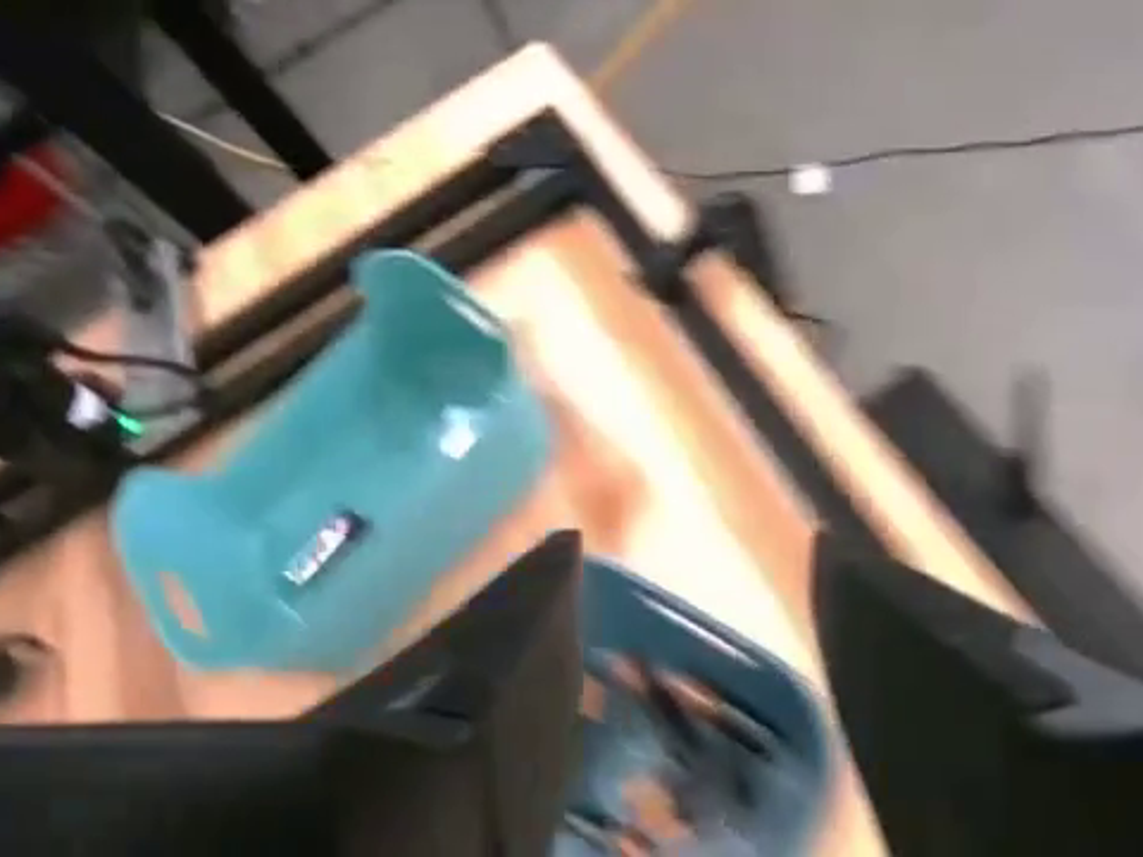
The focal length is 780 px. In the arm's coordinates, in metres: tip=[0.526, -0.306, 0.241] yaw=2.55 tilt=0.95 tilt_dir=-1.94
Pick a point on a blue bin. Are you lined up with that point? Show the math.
Blue bin: pixel (305, 536)
Going straight down, the gripper lands at: (849, 789)
Error right in the picture: about -0.280 m
Error up in the picture: about 0.139 m
Picture right, in the arm's axes = (cos(yaw), sin(yaw)) = (cos(2.55), sin(2.55)) = (-0.830, 0.558)
Picture up, in the arm's axes = (-sin(yaw), cos(yaw)) = (-0.558, -0.830)
Move = error right * picture right + error up * picture up = -0.280 * (-0.830, 0.558) + 0.139 * (-0.558, -0.830) = (0.155, -0.272) m
Target = tip + move = (0.526, -0.306) + (0.155, -0.272) = (0.681, -0.578) m
Distance to move = sqrt(0.155^2 + (-0.272)^2) = 0.313 m
Lined up (within 0.02 m)? 0.313 >= 0.02, so no
